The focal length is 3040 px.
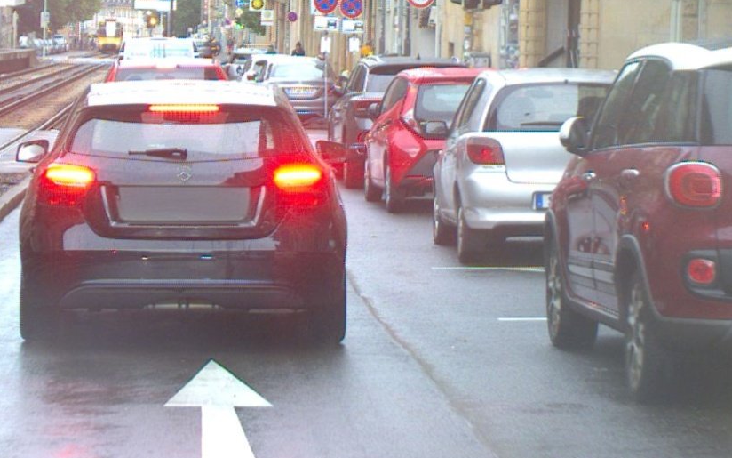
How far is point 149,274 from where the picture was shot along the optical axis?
15.6m

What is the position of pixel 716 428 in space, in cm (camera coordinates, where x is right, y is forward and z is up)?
(151, 1328, -85)

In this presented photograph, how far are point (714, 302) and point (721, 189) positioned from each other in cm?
50

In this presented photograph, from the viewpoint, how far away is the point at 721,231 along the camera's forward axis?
13.4 meters

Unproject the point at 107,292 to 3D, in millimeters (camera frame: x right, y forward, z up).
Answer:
(-1323, 15576, -324)

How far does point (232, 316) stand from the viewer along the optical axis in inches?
624

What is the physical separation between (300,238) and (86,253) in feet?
3.64

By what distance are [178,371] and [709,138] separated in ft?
10.4

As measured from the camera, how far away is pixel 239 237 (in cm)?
1571

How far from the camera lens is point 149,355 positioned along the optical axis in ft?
51.9

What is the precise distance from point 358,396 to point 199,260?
5.49ft

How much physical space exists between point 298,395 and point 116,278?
200 centimetres

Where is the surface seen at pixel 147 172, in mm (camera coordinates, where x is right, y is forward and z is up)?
(-1126, 15704, 293)

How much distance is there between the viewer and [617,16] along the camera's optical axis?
5590 cm

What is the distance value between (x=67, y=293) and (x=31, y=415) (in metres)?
2.42

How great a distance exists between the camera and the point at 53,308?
51.4 ft

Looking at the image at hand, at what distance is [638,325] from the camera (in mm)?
13604

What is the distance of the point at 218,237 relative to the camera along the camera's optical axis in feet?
51.5
